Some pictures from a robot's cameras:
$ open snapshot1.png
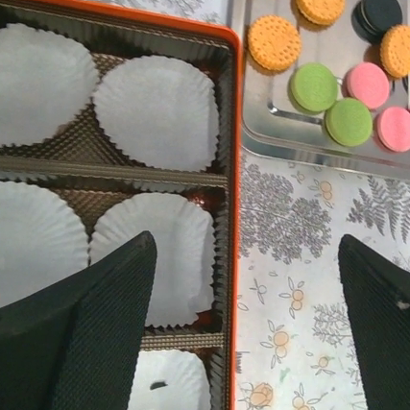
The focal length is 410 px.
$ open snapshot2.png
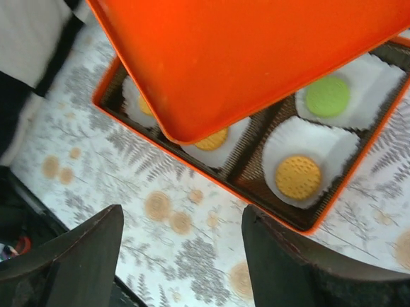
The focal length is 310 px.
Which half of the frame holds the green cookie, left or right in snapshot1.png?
right

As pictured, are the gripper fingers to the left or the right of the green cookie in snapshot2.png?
left

